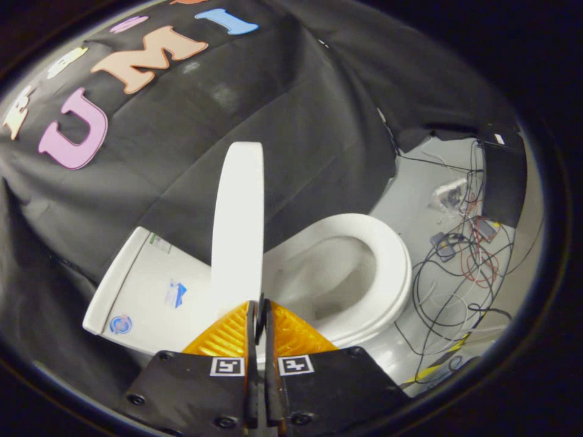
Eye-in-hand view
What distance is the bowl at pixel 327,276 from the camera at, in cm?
48.6 centimeters.
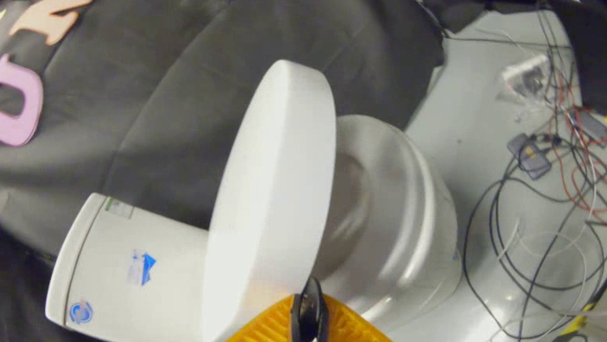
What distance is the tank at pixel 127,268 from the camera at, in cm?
34.8 centimeters.
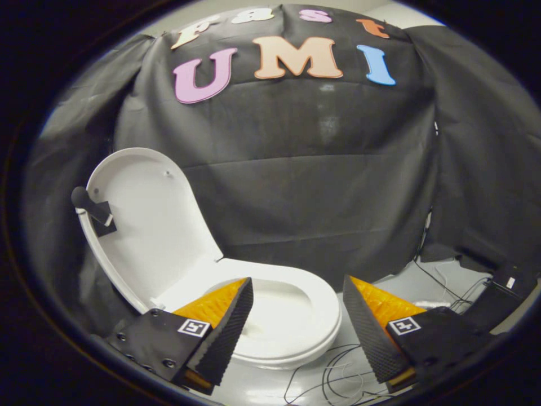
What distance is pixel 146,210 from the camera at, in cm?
40.7 centimeters.
